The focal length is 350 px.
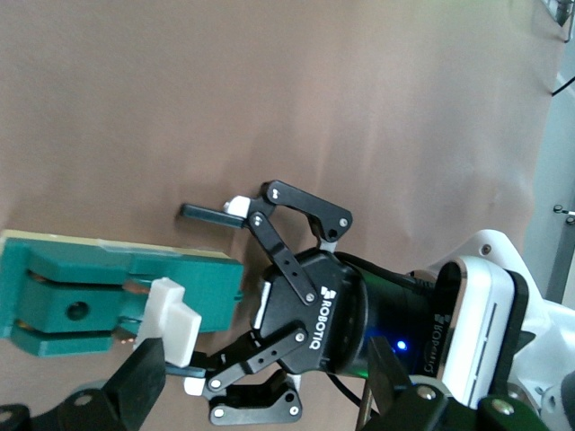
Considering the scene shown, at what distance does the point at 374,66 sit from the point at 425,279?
18.9cm

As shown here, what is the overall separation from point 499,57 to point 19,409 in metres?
0.53

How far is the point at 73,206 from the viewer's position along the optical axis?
179 millimetres

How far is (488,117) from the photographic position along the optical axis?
1.426ft

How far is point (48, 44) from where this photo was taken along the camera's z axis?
0.16 meters

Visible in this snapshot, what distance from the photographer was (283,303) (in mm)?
183

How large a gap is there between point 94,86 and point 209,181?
3.18 inches

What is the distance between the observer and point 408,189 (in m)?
0.36

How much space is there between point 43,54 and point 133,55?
40 millimetres

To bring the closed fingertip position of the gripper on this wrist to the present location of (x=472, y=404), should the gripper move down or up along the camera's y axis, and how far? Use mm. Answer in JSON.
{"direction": "down", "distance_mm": 25}

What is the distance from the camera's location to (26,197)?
0.17m

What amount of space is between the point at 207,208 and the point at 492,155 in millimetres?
430

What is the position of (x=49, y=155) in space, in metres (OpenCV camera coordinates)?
(-0.118, -0.030, 0.169)

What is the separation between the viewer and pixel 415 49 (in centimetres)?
32.6

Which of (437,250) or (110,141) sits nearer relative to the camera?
(110,141)

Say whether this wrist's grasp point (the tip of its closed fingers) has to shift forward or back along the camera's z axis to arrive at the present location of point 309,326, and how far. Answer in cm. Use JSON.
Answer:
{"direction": "forward", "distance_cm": 2.4}

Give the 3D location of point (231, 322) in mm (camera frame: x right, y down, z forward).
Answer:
(-42, 77, 251)

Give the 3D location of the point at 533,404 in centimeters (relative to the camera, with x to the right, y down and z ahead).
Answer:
(13.1, 10.1, 18.6)

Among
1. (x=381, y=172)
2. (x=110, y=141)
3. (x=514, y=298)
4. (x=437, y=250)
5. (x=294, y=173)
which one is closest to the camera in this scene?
(x=514, y=298)

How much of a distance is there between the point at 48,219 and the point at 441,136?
1.196 ft

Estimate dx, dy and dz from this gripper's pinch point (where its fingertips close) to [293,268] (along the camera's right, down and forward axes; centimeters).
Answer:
(1.3, -3.4, 1.4)

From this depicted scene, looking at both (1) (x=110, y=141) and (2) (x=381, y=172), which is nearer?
(1) (x=110, y=141)

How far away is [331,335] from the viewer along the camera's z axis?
0.625 ft

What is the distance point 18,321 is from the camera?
0.481ft

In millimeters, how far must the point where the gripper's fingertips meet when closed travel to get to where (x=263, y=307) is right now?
23

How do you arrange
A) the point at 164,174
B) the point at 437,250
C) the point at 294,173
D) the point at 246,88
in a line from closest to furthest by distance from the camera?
the point at 164,174 → the point at 246,88 → the point at 294,173 → the point at 437,250

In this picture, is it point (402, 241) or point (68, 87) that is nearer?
point (68, 87)
